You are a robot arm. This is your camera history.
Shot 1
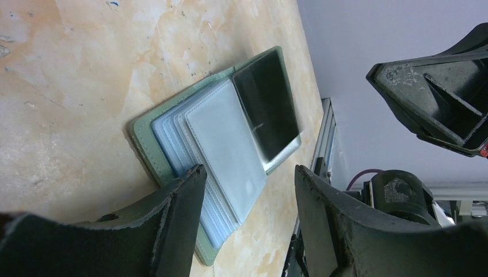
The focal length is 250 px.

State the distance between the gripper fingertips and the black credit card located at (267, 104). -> 3.2 inches.
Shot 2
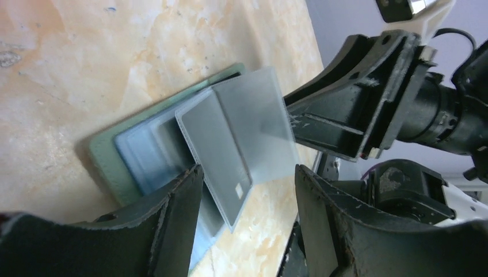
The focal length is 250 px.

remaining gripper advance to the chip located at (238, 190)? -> 0.3 inches.
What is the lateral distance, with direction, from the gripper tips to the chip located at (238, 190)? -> Left: 0.3 inches.
